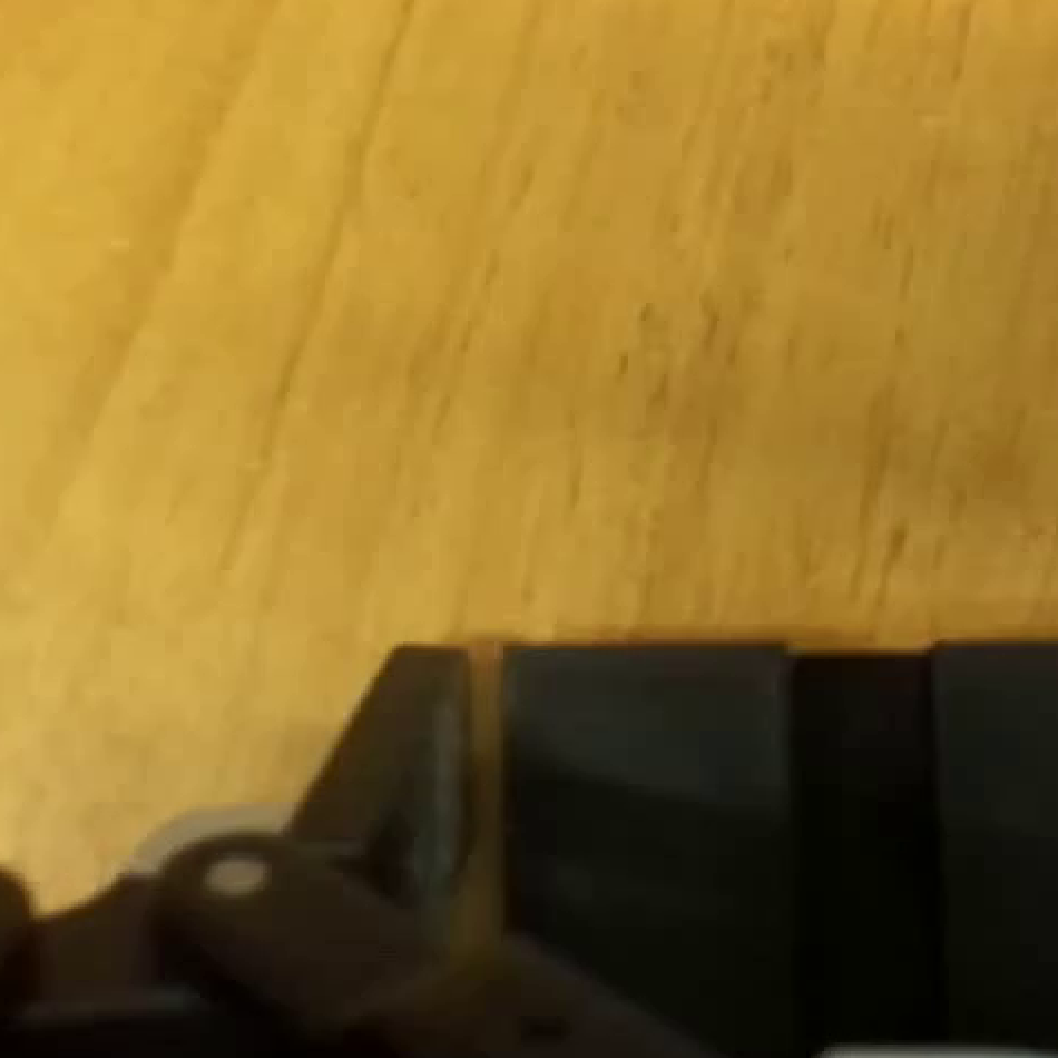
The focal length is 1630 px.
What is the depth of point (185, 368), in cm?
16.7
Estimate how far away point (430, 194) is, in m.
0.168
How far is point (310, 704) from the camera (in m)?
0.160
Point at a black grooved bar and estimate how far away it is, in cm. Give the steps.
Location: (658, 820)
Edge pixels: (500, 860), (798, 855)
Span in pixels = sqrt((798 - 500)^2 + (860 - 855)^2) = 298 px
Real span ≈ 2.6 cm
Distance from the camera = focal length * real span / span in pixels = 1630 * 2.6 / 298 = 14.2 cm
